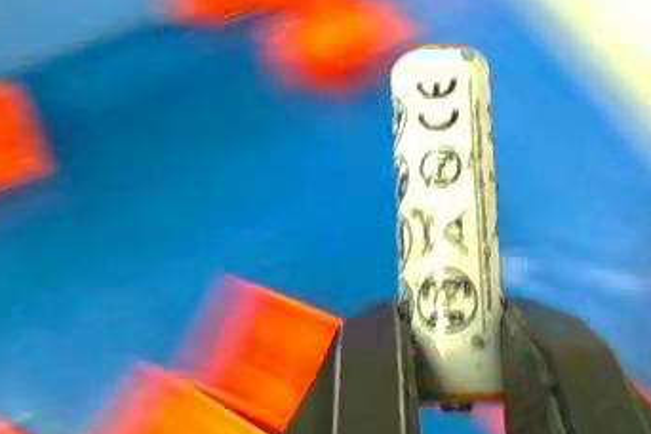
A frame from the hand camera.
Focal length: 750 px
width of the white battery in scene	1.3 centimetres
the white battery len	4.9 centimetres
